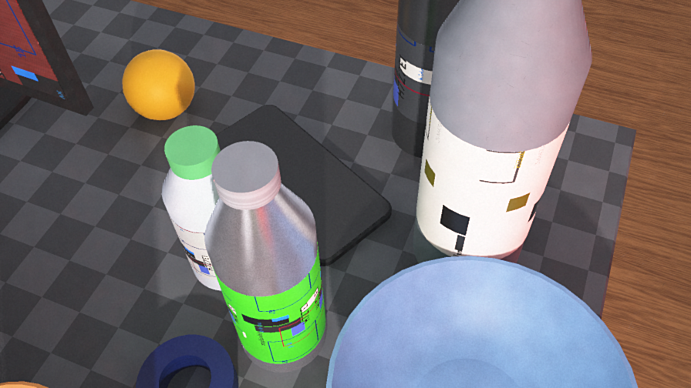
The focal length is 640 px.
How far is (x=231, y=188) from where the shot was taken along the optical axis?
11.13 inches

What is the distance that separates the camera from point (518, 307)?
0.409m

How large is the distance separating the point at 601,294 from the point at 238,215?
27.4cm

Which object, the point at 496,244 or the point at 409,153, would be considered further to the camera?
the point at 409,153

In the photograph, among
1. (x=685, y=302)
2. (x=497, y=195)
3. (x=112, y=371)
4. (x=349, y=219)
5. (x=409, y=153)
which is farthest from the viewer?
(x=685, y=302)

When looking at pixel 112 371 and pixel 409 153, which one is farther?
pixel 409 153

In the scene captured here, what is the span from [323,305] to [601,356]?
0.167m

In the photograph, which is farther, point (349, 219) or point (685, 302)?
point (685, 302)

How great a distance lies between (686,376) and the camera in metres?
1.165

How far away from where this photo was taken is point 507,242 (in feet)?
1.313

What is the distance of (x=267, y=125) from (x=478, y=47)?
269 mm

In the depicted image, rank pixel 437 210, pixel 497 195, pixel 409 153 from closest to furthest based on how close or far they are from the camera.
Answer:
pixel 497 195, pixel 437 210, pixel 409 153

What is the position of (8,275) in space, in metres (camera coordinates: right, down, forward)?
(-0.242, 0.058, 0.463)

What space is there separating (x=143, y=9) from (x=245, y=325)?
40.2cm

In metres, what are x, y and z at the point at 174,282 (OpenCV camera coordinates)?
(-0.121, 0.063, 0.456)

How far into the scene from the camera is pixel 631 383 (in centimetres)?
35.6

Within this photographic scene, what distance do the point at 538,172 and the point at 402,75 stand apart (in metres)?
0.151

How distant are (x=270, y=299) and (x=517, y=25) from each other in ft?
0.586

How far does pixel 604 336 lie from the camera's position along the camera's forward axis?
0.375 metres

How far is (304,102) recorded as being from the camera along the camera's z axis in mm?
558

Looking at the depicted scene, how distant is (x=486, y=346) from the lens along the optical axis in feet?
1.368

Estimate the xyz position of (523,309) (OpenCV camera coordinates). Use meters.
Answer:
(0.113, 0.074, 0.409)

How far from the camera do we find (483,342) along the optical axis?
41.7cm
